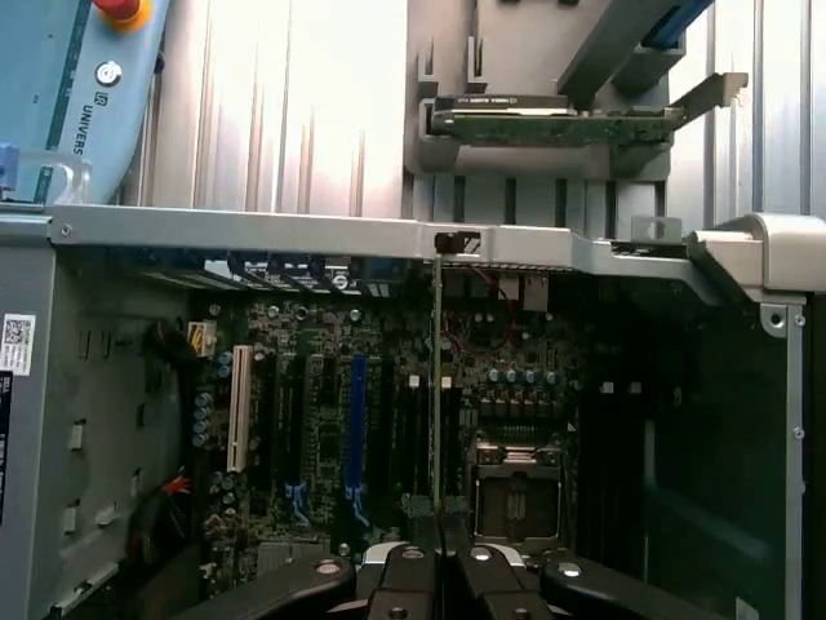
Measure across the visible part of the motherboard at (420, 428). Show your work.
True size: about 27.4 cm
Edge pixels: (193, 446), (575, 416)
Size in the image = sqrt((575 - 193)^2 + (446 - 416)^2) = 383 px
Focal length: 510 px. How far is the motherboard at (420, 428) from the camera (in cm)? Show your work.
Distance from the camera = focal length * true size / size in the image = 510 * 27.4 / 383 = 36.5 cm
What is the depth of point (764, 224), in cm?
23.0
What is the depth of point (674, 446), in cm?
33.9
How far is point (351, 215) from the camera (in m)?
0.38
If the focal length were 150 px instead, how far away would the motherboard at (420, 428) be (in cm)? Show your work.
Distance from the camera = focal length * true size / size in the image = 150 * 27.4 / 383 = 10.7 cm
